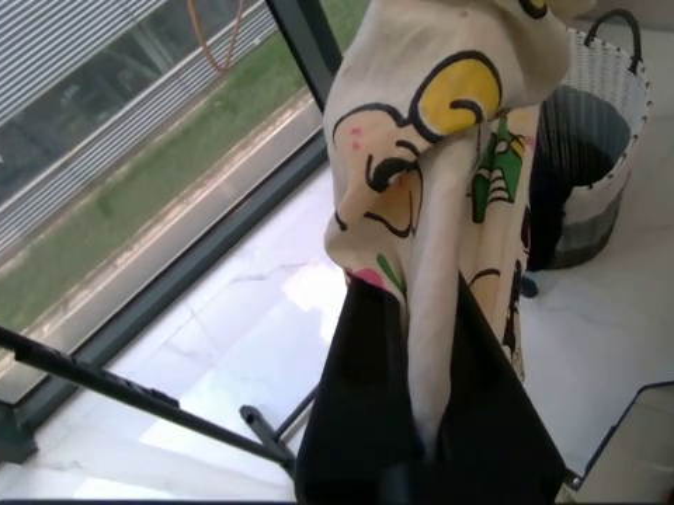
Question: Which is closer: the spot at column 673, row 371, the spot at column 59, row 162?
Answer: The spot at column 673, row 371, I think.

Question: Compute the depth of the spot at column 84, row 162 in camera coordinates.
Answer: 4.3 ft, roughly.

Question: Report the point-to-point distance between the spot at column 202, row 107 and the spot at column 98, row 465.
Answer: Somewhere around 3.7 ft.

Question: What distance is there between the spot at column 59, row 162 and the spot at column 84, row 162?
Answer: The distance is about 0.2 ft.

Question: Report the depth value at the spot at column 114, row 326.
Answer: 5.2 ft or so.

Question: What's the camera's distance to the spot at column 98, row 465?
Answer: I'd estimate 4.5 ft.

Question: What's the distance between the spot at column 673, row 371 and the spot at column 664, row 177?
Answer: Close to 1.9 ft.

